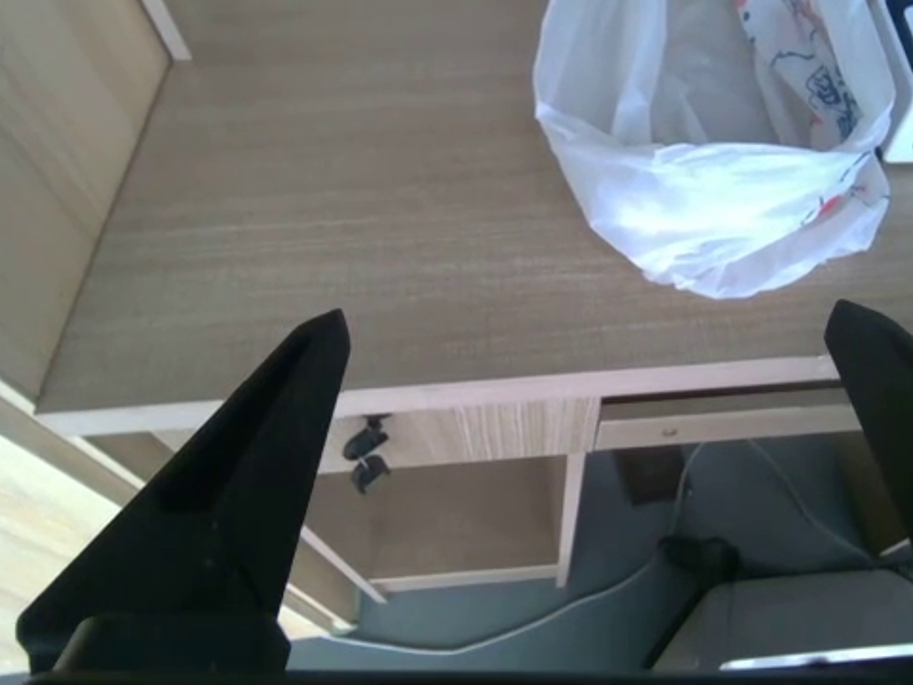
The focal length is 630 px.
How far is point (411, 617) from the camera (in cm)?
94.7
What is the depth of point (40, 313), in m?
0.356
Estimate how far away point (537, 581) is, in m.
0.972
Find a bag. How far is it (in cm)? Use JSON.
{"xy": [718, 153], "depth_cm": 31.9}
